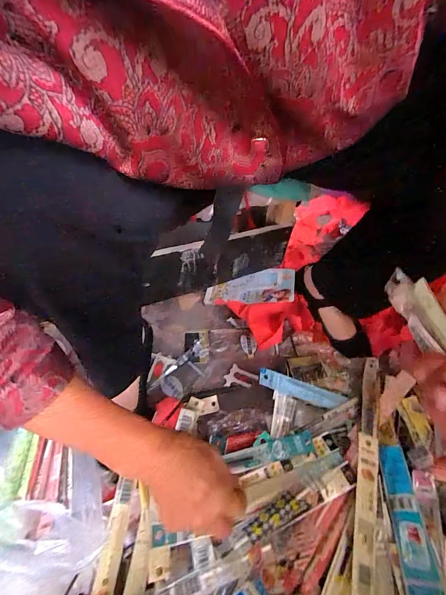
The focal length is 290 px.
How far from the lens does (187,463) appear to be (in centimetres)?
26.3

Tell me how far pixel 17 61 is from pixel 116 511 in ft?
1.49

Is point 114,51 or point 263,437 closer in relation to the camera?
point 114,51

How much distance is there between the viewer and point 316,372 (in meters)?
0.50

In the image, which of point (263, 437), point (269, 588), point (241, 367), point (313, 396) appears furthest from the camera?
point (241, 367)

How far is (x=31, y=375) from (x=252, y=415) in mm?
321

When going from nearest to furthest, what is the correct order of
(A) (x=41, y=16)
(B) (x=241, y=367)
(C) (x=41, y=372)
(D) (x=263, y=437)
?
(A) (x=41, y=16), (C) (x=41, y=372), (D) (x=263, y=437), (B) (x=241, y=367)

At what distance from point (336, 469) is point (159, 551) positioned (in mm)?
233

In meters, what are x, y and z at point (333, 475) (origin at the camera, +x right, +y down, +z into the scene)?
(0.141, 0.226, 0.370)

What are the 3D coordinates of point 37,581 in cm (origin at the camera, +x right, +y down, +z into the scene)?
(-20.7, 31.8, 32.6)

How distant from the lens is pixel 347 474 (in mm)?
371

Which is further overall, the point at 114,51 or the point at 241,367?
the point at 241,367

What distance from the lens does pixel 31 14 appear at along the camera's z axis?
0.09 metres

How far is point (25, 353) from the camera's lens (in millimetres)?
232

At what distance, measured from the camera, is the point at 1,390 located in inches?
8.54

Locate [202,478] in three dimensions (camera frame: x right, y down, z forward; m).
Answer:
(-0.018, 0.161, 0.259)

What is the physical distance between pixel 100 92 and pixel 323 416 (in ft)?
1.51

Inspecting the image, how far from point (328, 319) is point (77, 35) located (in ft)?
1.69

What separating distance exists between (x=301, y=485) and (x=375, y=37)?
1.385ft

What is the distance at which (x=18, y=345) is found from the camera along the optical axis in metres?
0.23

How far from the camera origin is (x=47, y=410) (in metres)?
0.24

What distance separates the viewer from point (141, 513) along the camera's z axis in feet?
1.25

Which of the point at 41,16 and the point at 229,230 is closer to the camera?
the point at 41,16
